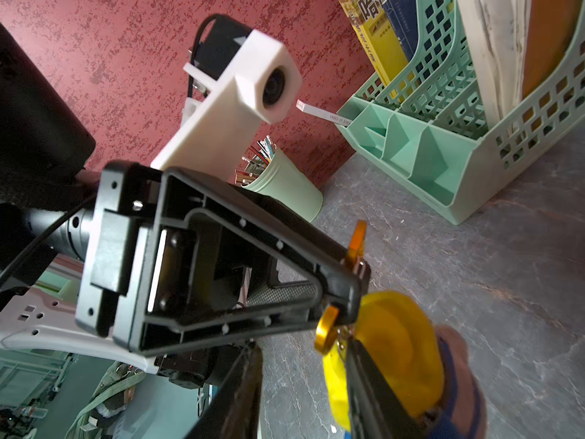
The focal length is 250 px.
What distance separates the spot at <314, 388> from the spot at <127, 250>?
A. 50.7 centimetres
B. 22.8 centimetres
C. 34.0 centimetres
C
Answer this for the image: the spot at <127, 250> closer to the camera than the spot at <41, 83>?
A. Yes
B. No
A
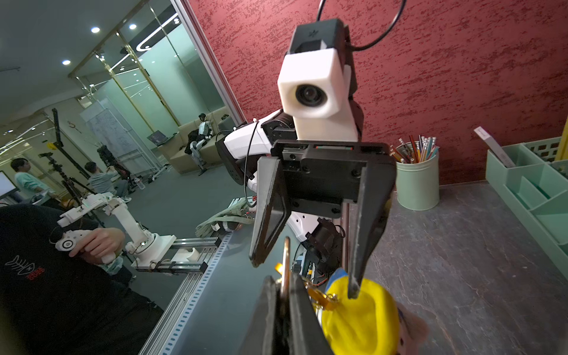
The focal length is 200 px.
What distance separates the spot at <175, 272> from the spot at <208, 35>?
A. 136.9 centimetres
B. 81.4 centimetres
B
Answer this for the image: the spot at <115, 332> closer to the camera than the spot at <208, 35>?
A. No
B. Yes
A
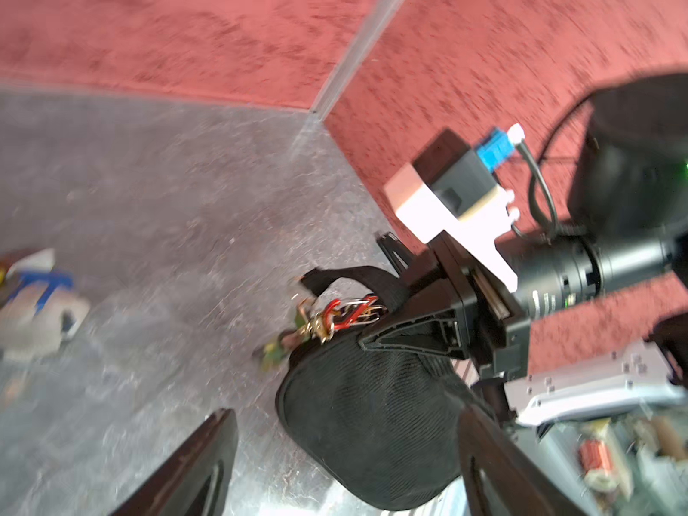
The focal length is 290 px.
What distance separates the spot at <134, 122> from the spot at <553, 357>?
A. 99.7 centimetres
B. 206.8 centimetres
A
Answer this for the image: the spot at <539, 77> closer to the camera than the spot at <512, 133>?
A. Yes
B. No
B
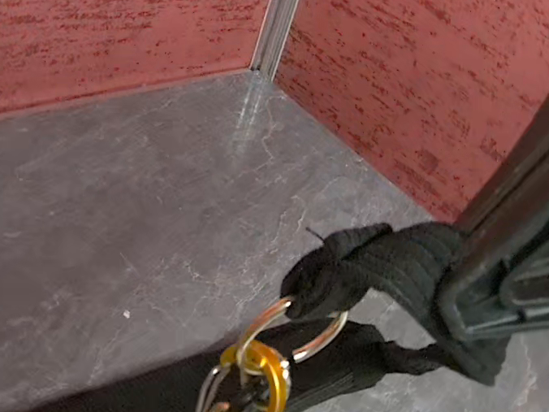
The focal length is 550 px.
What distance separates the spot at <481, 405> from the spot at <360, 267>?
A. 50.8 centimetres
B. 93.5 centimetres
A
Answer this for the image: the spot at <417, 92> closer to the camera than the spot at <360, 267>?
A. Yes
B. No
B
